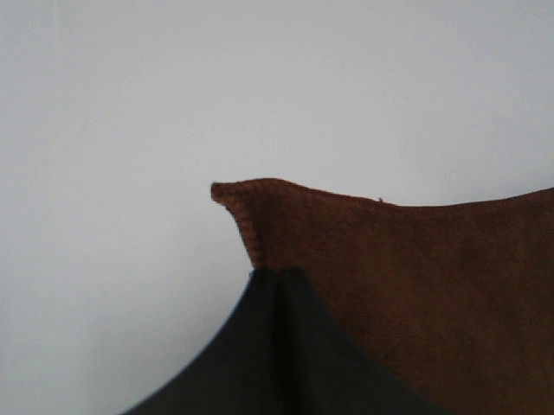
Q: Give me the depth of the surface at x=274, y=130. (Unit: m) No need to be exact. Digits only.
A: 0.37
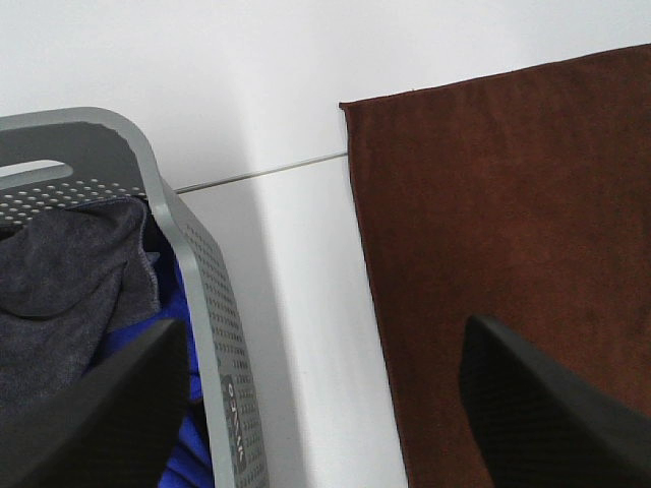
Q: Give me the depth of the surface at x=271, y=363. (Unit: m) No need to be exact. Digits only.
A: 0.43
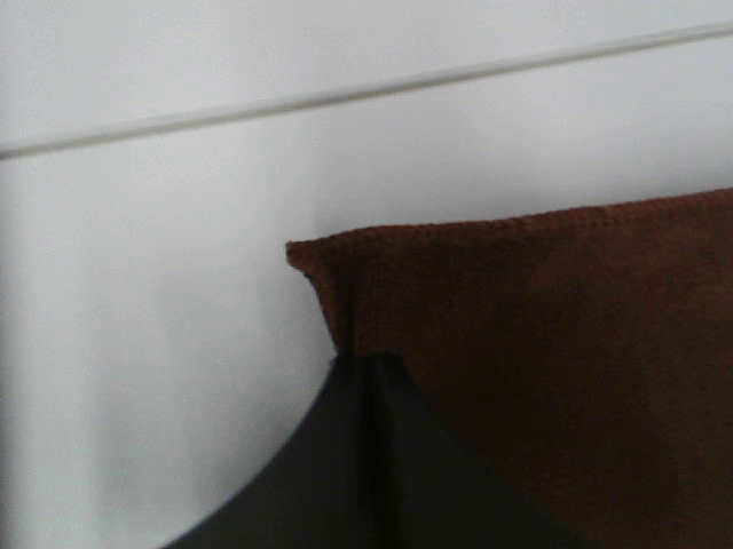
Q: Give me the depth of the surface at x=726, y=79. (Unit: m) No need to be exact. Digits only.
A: 0.19
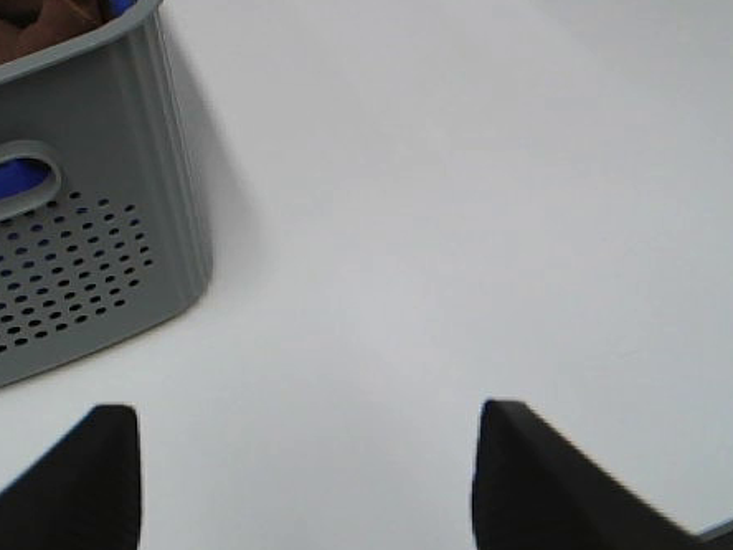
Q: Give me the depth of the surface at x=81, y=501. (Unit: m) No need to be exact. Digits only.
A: 0.09
